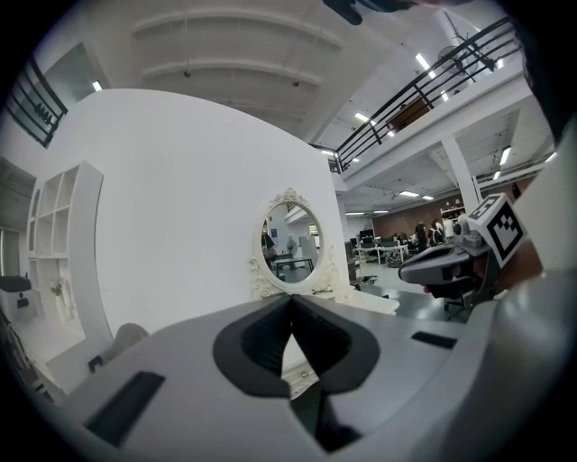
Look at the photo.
quick q: the point at (187, 238) farther from cam than the point at (368, 285)? -> no
Camera distance of the point at (262, 265)? -> 815 mm
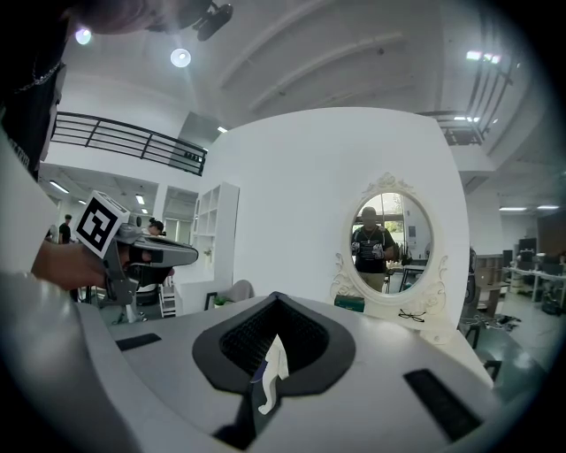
quick q: the point at (201, 267) farther from cam than the point at (291, 161)? -> yes
Camera distance of the point at (262, 231)? -> 1240 mm
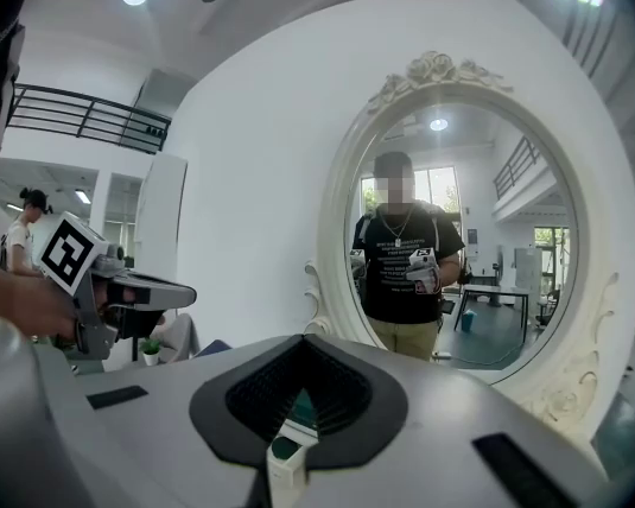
quick q: the point at (170, 205) farther from cam than the point at (418, 91)? -> yes
Camera distance of the point at (368, 234)? -> 356 mm
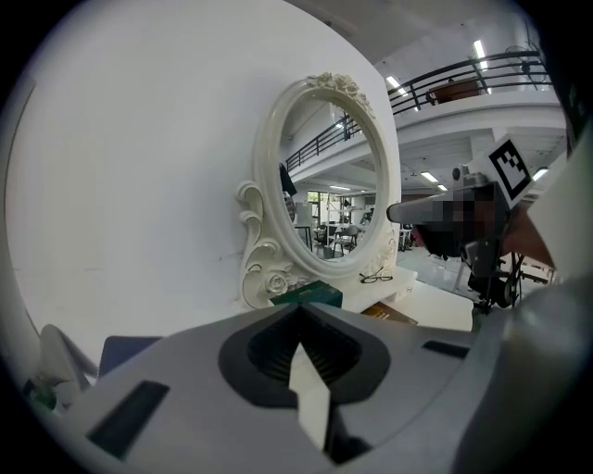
quick q: the point at (422, 269) farther from cam than the point at (372, 230)? -> yes
Camera distance of the point at (397, 269)? -> 569 mm
